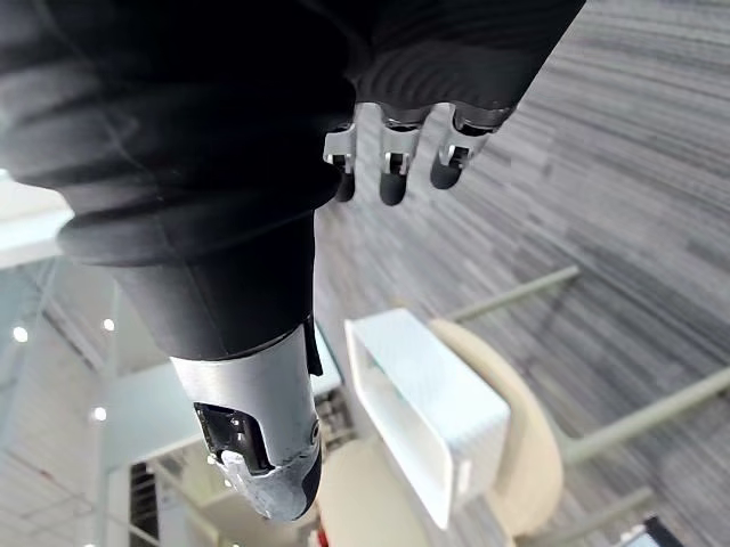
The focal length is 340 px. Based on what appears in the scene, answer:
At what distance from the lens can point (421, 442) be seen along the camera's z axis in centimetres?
74.9

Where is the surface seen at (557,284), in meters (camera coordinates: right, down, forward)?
(0.510, -0.005, 0.875)

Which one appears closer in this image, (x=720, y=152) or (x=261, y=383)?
(x=261, y=383)

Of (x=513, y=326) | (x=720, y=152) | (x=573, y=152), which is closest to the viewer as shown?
(x=720, y=152)

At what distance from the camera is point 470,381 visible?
0.580m

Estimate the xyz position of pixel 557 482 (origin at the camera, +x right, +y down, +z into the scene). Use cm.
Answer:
(29.4, 28.8, 50.2)

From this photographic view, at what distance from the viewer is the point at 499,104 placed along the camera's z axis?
94 mm

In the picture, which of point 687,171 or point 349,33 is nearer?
point 349,33

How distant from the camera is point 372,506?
2.556ft

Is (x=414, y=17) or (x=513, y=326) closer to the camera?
(x=414, y=17)

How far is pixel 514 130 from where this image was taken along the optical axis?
871 millimetres

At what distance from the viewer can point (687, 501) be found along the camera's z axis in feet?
2.355

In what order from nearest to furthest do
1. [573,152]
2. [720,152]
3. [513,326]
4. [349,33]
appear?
[349,33] < [720,152] < [573,152] < [513,326]

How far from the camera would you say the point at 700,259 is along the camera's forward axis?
0.599 metres

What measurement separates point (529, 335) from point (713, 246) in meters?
0.504

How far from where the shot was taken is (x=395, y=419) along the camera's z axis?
80.5 cm

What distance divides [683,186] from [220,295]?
81.7cm

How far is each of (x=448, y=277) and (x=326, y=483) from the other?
0.830 metres

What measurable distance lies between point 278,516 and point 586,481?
1.207 m

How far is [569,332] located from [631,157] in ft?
1.432

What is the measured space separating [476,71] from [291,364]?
0.080 metres

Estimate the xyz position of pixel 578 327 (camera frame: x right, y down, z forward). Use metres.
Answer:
(0.559, 0.104, 0.865)

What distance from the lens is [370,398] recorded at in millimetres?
865
